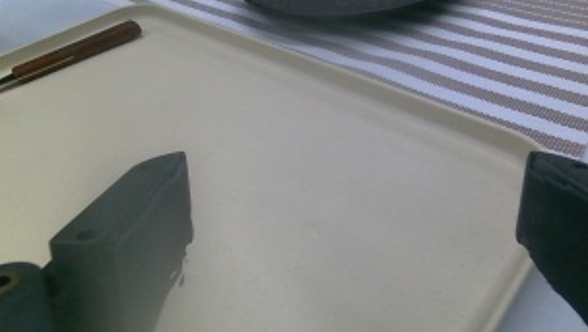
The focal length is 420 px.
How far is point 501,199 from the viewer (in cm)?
17.8

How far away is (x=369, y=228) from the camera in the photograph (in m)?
0.179

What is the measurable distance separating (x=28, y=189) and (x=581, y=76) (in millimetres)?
316

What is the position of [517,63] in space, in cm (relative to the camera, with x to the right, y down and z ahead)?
(14.1, -6.5, 25.7)

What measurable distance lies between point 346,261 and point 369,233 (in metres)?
0.016

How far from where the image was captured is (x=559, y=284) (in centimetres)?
8.3

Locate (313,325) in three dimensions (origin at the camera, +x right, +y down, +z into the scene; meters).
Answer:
(0.007, 0.056, 0.152)

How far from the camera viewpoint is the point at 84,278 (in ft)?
0.218

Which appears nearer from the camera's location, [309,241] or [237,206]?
[309,241]

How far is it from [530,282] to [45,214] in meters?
0.218

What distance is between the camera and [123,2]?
42.5 cm

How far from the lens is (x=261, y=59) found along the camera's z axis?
0.957ft

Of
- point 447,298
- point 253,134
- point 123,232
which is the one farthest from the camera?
point 253,134

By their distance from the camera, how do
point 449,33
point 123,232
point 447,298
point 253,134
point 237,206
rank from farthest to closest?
point 449,33
point 253,134
point 237,206
point 447,298
point 123,232

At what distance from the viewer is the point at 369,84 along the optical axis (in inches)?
9.40

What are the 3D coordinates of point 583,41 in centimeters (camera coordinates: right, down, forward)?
(19.1, -8.2, 26.4)

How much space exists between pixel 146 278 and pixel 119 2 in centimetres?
42.3

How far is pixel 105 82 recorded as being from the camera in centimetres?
30.2

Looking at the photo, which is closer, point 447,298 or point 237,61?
point 447,298

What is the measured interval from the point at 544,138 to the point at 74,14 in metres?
0.424

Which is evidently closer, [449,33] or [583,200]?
[583,200]

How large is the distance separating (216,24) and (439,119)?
223 mm

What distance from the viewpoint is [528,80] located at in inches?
9.52
